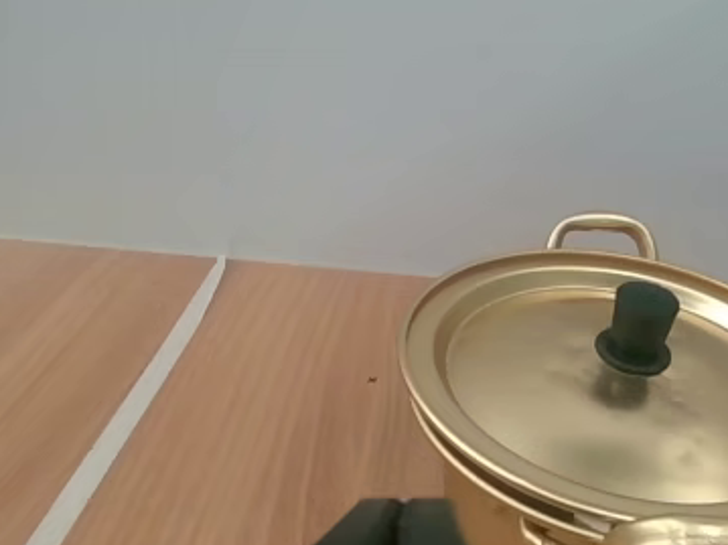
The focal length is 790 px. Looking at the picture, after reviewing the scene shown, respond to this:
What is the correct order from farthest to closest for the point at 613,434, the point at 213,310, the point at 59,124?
1. the point at 59,124
2. the point at 213,310
3. the point at 613,434

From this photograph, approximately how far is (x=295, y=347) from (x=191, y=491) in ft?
0.380

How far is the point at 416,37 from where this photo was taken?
0.437 metres

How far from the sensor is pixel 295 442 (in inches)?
14.05

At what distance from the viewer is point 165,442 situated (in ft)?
1.175

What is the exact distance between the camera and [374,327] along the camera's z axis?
1.464 ft

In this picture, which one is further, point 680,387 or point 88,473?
point 88,473

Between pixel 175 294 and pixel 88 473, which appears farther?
pixel 175 294

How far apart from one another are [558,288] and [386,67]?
0.594ft

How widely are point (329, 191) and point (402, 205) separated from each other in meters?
0.044

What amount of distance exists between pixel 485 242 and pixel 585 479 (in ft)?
0.901

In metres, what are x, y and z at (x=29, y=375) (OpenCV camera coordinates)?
(-0.159, 0.051, 0.405)

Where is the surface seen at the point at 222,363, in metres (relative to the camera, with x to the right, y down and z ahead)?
(-0.071, 0.047, 0.414)

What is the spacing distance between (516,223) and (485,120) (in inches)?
2.62

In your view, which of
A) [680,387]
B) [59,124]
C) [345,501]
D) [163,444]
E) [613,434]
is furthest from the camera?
[59,124]

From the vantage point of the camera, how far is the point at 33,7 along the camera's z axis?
0.468 m

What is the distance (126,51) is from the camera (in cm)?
47.0

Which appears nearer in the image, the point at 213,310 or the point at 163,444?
the point at 163,444

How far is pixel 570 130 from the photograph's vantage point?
446mm

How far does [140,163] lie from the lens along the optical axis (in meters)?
0.501

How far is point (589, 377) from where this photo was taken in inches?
10.45

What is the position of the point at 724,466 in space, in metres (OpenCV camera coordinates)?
(0.113, 0.061, 0.230)

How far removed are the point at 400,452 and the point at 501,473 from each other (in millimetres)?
131
